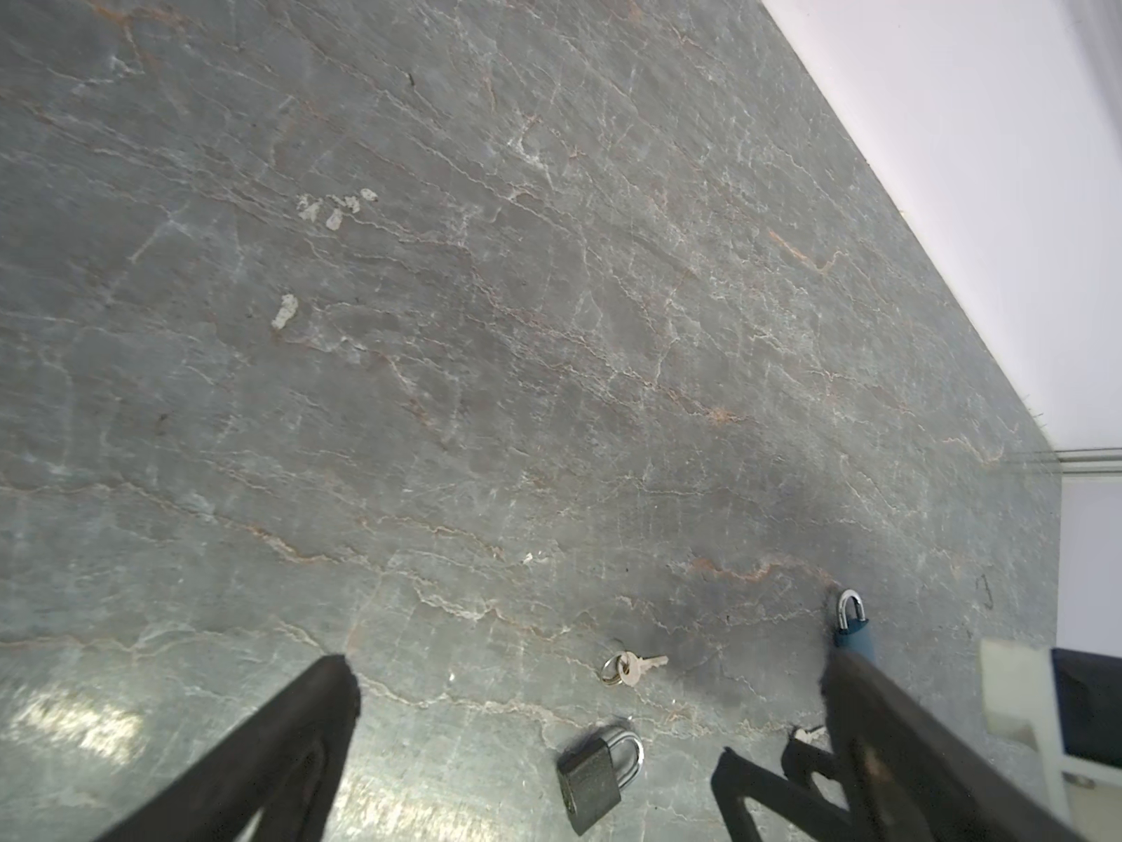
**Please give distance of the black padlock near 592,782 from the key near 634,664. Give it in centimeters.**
6.0cm

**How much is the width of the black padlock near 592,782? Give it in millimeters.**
36mm

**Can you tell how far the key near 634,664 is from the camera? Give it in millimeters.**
284mm

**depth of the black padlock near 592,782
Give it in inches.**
9.8in

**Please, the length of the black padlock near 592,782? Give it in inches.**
2.2in

